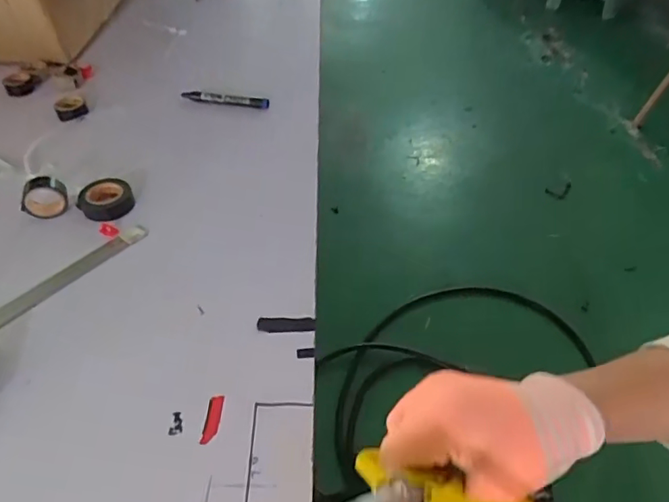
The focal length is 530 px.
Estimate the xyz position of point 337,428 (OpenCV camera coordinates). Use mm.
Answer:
(7, 353, 1076)

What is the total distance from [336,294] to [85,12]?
40.73 inches

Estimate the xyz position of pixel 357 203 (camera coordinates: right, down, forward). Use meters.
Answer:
(0.075, -0.157, 1.748)

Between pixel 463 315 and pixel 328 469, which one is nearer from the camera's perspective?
pixel 328 469

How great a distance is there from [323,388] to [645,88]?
1.868m

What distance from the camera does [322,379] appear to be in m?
1.162

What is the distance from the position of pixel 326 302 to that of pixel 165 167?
36.14 inches

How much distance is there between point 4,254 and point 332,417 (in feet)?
2.384

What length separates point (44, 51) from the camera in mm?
821

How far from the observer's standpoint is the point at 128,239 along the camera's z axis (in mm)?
539

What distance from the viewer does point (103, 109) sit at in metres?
0.736

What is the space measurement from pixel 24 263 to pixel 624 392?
0.516 m

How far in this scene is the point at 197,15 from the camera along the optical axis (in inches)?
47.66

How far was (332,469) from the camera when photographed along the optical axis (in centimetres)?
99.2

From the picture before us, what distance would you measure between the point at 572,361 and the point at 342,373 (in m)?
0.535

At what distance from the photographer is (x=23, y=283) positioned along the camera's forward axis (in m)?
0.497

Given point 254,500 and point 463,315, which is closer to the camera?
point 254,500

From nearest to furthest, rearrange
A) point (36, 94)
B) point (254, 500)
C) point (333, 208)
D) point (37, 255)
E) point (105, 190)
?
point (254, 500) → point (37, 255) → point (105, 190) → point (36, 94) → point (333, 208)

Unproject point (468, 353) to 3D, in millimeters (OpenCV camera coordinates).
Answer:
(317, 240, 1258)

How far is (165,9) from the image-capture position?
116.5 cm

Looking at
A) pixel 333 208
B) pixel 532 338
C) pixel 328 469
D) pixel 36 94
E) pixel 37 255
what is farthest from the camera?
pixel 333 208

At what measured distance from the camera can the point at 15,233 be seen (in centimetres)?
54.4

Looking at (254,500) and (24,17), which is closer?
(254,500)
